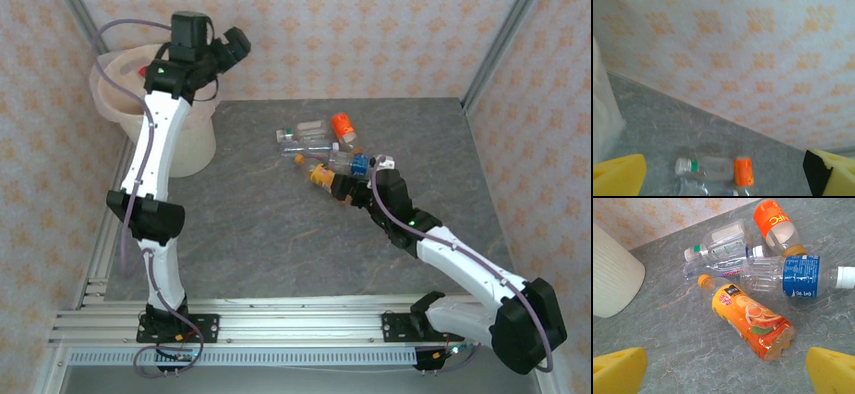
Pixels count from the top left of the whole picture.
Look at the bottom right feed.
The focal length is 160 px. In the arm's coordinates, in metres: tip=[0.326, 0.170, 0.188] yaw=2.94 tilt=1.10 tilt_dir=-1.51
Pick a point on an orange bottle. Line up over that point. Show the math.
Orange bottle: at (751, 322)
Where the gripper would land: (781, 379)
Offset right in the image ≈ -0.018 m
Offset up in the image ≈ 0.066 m
Image right, in the arm's axes = (cos(yaw), sin(yaw)) = (cos(2.94), sin(2.94)) = (-0.980, 0.200)
Image up, in the arm's axes = (-sin(yaw), cos(yaw)) = (-0.200, -0.980)
Move = offset right × image right + offset up × image up = -0.018 × (-0.980, 0.200) + 0.066 × (-0.200, -0.980) = (0.004, -0.068) m
Goal = tip + move = (0.326, 0.170) + (0.004, -0.068) = (0.330, 0.102) m
Distance to move = √(0.004² + (-0.068)²) = 0.068 m
Already lined up (within 0.02 m)? 0.068 ≥ 0.02, so no
